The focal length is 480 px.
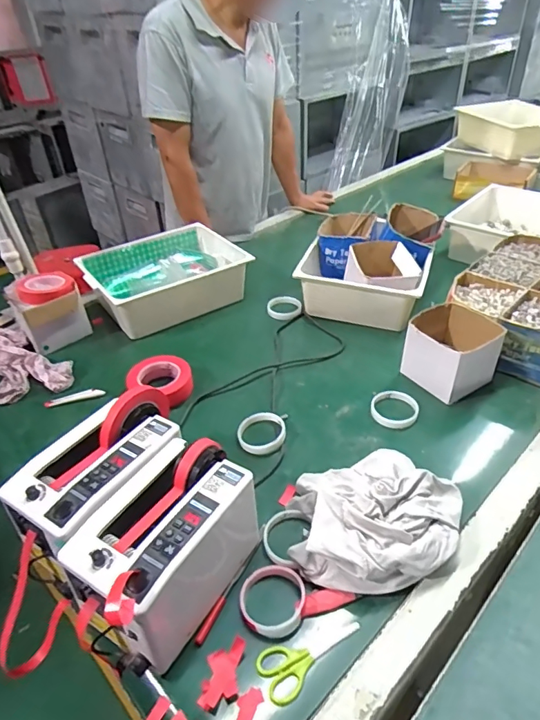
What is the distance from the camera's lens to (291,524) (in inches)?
27.85

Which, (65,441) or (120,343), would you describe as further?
(120,343)

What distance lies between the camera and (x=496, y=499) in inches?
28.46

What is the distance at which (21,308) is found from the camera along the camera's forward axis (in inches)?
40.46

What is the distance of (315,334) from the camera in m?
1.092

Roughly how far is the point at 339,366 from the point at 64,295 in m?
0.607

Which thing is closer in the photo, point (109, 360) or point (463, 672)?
point (463, 672)

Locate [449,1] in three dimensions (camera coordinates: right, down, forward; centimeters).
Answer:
(85.5, -170.2, 228.8)

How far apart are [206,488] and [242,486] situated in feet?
0.146

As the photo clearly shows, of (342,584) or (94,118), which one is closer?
(342,584)

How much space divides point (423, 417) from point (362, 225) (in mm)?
625

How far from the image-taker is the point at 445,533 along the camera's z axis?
630 mm

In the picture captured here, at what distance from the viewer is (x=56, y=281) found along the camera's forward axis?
1.059 m

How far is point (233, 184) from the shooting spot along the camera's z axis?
1.366 metres

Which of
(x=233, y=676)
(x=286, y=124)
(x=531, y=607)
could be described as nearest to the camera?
(x=233, y=676)

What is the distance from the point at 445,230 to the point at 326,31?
103.8 cm

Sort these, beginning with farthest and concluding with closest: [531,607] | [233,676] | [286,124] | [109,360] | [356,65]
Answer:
[356,65], [286,124], [109,360], [531,607], [233,676]

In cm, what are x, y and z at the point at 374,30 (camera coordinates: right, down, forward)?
(41.9, -131.9, 192.6)

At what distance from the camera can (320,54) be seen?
1.856 meters

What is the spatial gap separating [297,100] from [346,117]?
0.908ft

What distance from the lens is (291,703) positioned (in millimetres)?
531

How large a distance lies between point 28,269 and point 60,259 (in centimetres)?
99.1

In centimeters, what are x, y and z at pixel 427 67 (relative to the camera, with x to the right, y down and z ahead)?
(78.7, -145.8, 239.9)
